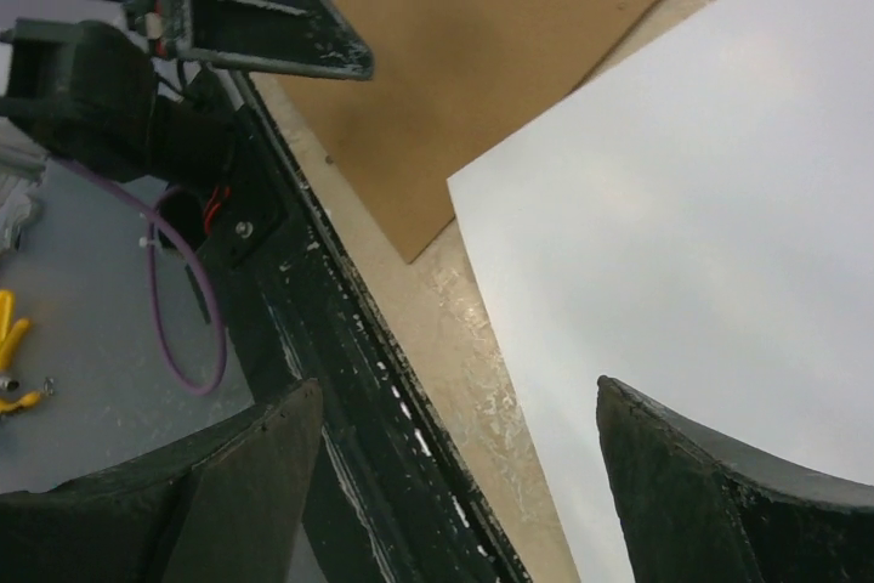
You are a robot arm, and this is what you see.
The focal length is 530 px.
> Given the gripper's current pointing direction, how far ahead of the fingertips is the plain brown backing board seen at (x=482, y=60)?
250 mm
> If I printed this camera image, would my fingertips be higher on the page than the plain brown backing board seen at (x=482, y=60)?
no
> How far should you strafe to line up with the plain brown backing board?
13 mm right
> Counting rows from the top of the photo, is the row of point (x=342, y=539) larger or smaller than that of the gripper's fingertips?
larger
